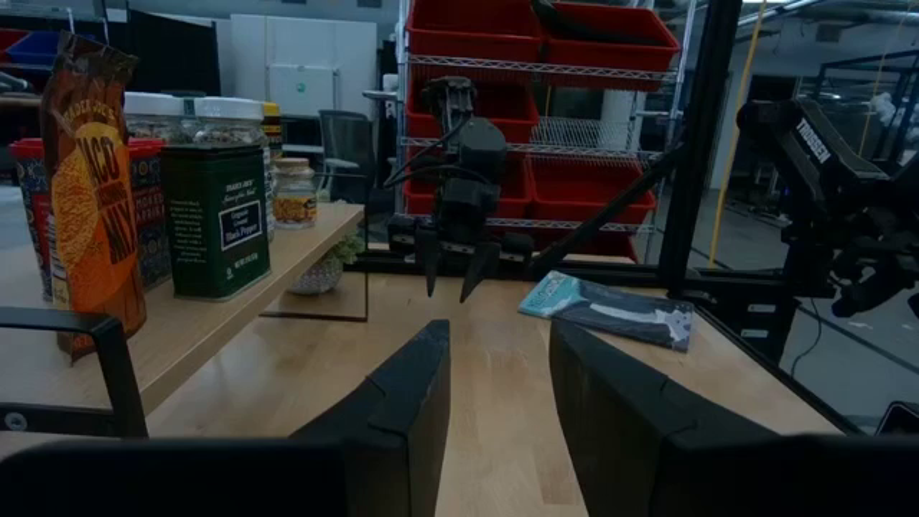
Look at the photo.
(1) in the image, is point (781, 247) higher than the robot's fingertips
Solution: Yes.
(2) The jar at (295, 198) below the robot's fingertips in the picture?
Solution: No.
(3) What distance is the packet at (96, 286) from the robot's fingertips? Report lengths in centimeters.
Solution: 17.9 cm.
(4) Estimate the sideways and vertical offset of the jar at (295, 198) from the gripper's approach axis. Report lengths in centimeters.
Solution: 15.8 cm left and 3.0 cm down.
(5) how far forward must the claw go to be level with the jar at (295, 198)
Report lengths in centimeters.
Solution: 30.2 cm.
